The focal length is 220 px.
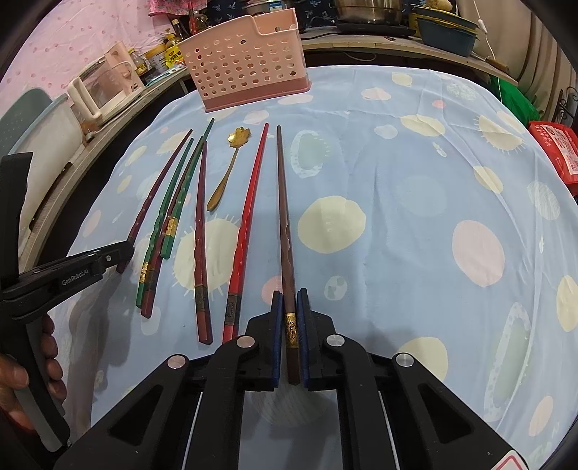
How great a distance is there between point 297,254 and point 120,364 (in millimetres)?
170

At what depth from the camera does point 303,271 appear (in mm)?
135

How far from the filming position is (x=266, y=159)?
0.659 ft

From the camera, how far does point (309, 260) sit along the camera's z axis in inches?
5.44

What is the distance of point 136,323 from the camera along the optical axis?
140mm

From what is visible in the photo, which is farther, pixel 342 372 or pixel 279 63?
pixel 279 63

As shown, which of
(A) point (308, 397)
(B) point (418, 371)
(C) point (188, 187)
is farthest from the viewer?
(C) point (188, 187)

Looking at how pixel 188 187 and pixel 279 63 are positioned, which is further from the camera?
pixel 279 63

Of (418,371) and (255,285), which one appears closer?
(418,371)

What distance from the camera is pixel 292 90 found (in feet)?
0.924

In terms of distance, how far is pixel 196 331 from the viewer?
12.8 centimetres

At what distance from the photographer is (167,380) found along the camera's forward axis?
54mm

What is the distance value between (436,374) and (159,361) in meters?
0.171

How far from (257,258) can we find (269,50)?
0.956ft

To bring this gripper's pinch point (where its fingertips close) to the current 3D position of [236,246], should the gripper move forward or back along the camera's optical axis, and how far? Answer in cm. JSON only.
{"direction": "forward", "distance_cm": 2.7}

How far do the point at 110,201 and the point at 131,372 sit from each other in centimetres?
26.1

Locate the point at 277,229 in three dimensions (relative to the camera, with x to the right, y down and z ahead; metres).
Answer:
(-0.009, -0.009, 0.156)

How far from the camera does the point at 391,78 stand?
0.252 metres

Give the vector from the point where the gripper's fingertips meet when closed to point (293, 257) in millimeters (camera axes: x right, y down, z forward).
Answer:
(1, -27, 12)

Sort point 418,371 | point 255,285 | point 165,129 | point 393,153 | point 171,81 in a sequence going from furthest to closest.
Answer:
1. point 171,81
2. point 165,129
3. point 393,153
4. point 255,285
5. point 418,371

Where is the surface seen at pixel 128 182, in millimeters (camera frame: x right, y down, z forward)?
(-243, -91, 263)

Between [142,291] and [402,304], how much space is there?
0.608 feet

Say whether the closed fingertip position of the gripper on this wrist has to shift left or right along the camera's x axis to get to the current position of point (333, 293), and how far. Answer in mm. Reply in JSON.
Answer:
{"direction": "right", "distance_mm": 23}

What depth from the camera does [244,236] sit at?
156 mm

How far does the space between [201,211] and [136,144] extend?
1.086 feet

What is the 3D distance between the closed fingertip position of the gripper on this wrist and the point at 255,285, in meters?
0.026

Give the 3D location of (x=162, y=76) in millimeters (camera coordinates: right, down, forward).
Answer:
(-472, -617, 551)
